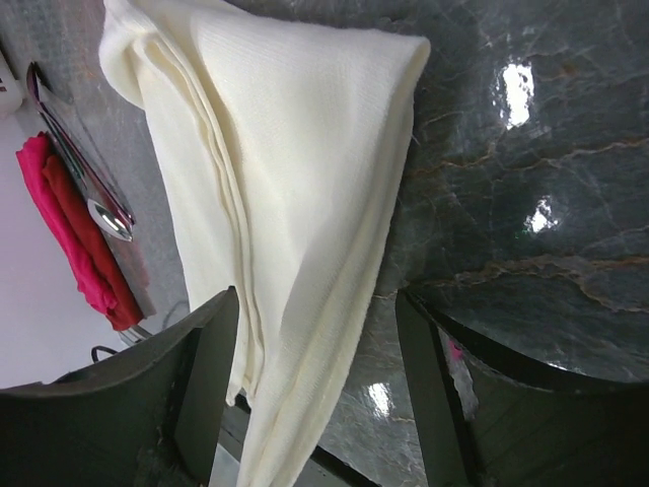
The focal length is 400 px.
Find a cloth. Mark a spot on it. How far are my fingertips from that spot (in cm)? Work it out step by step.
Where the fingertips would meet: at (317, 299), depth ≈ 14.9 cm
Cloth: at (125, 314), depth ≈ 55.2 cm
Ahead = object depth - fingertip depth = 55.2 - 14.9 = 40.3 cm
Right of the fingertips ≈ -27.4 cm
Down from the fingertips ≈ 7.7 cm
Distance = √(ahead² + right² + down²) = √(40.3² + (-27.4)² + 7.7²) = 49.3 cm
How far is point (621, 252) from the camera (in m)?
0.09
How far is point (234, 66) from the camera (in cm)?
13.7
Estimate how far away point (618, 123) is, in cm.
8.3
